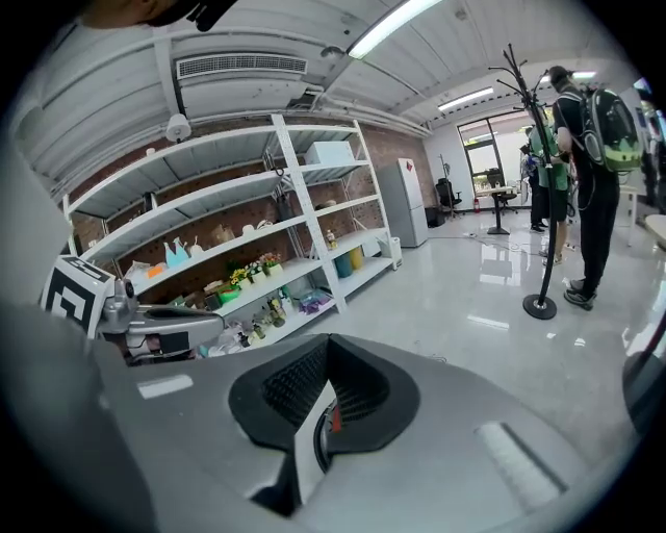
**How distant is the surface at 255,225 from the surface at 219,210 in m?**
around 0.40 meters

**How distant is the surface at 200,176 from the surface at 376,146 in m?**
around 2.81 meters

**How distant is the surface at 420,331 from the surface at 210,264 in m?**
around 1.91 meters

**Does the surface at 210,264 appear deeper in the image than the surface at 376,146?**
no

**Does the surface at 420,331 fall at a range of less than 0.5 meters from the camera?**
no

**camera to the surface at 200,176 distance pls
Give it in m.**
around 1.15 meters

